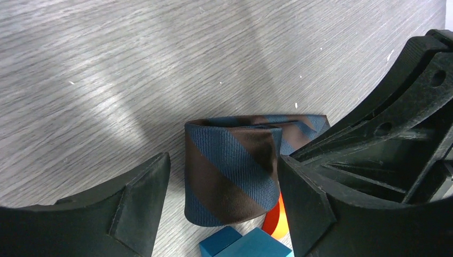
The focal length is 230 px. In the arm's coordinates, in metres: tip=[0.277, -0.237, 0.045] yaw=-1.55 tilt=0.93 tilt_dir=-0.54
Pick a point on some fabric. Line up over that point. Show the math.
Fabric: at (235, 144)
Going straight down, the gripper lands at: (221, 157)
Offset right in the image ≈ -0.005 m (measured in the arm's xy plane; from this camera angle, the point appears right of the landing spot)
Offset up in the image ≈ 0.012 m
Image right, in the arm's axes = (cos(yaw), sin(yaw)) = (cos(-1.55), sin(-1.55)) = (0.021, -1.000)
Image up, in the arm's axes = (-sin(yaw), cos(yaw)) = (1.000, 0.021)
Move = offset right · image right + offset up · image up = -0.005 · (0.021, -1.000) + 0.012 · (1.000, 0.021) = (0.012, 0.005) m
Target = tip + move = (0.277, -0.237) + (0.012, 0.005) = (0.289, -0.232) m
Length of the move = √(0.012² + 0.005²) = 0.013 m
Lined up before the move (within 0.02 m)? 0.013 < 0.02, so yes
